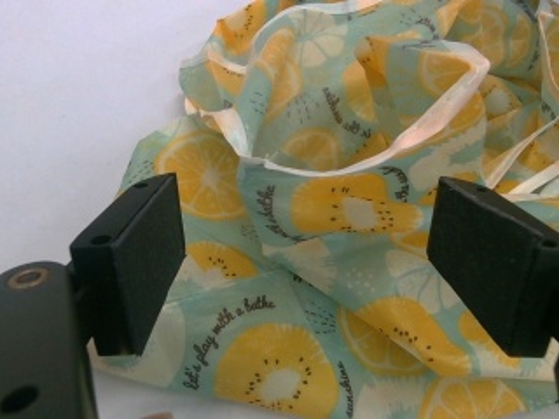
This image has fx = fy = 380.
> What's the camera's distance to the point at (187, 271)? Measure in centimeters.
15.3 cm or so.
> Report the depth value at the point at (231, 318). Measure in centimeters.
14.9 cm from the camera.
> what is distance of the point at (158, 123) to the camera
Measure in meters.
Close to 0.221 m.
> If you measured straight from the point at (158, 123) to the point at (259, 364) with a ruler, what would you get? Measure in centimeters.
~14.8 cm
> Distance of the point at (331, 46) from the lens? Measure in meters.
About 0.184 m.
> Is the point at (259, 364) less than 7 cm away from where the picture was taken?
nope
